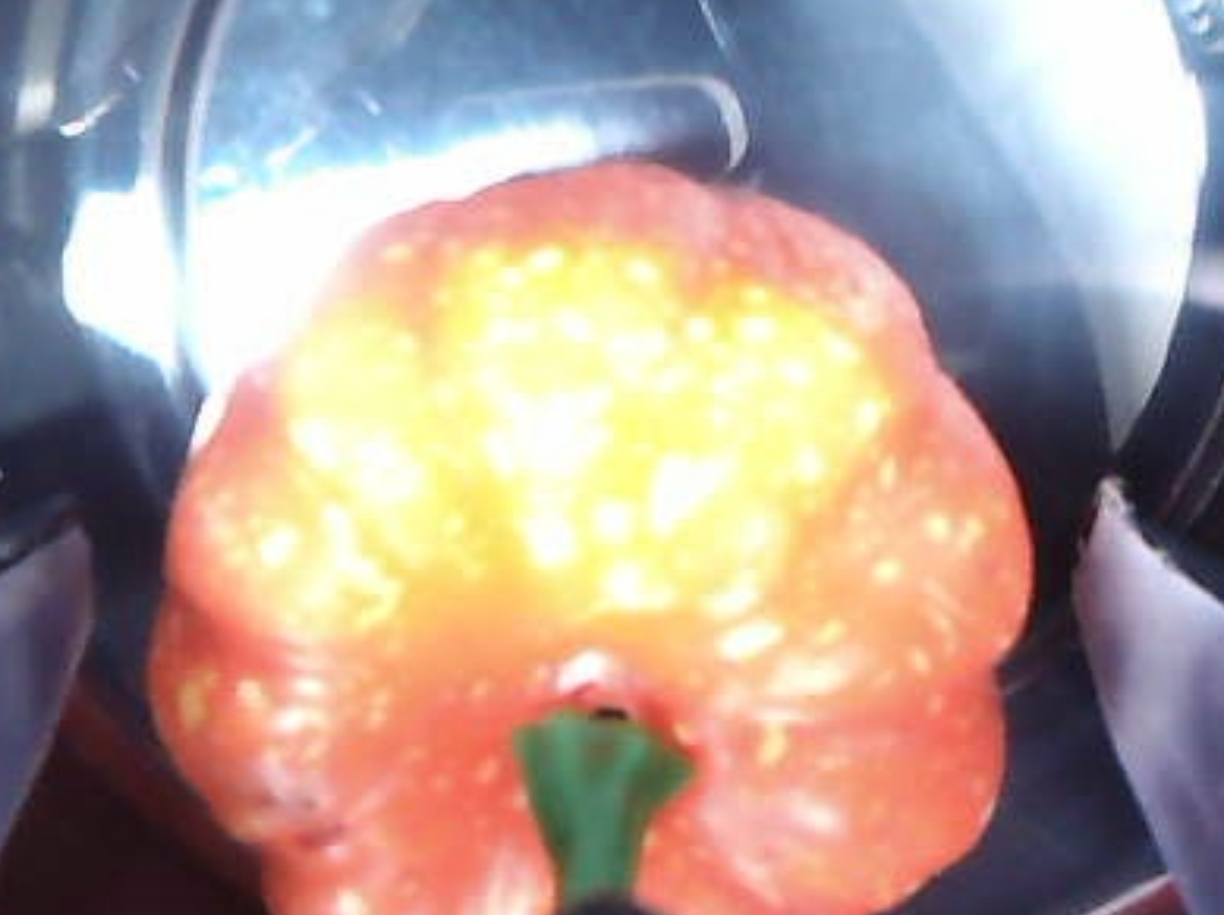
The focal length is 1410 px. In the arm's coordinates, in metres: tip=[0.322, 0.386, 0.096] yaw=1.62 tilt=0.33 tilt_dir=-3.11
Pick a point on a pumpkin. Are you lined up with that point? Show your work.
Pumpkin: at (596, 595)
Going straight down, the gripper lands at: (587, 536)
Gap right in the image ≈ 0.000 m
Gap up in the image ≈ 0.003 m
Image right, in the arm's axes = (cos(yaw), sin(yaw)) = (cos(1.62), sin(1.62)) = (-0.049, 0.999)
Image up, in the arm's axes = (-sin(yaw), cos(yaw)) = (-0.999, -0.049)
Move = gap right * image right + gap up * image up = 0.000 * (-0.049, 0.999) + 0.003 * (-0.999, -0.049) = (-0.003, 0.000) m
Goal = tip + move = (0.322, 0.386) + (-0.003, 0.000) = (0.319, 0.386) m
Distance to move = sqrt((-0.003)^2 + 0.000^2) = 0.003 m
Lined up (within 0.02 m)? 0.003 < 0.02, so yes
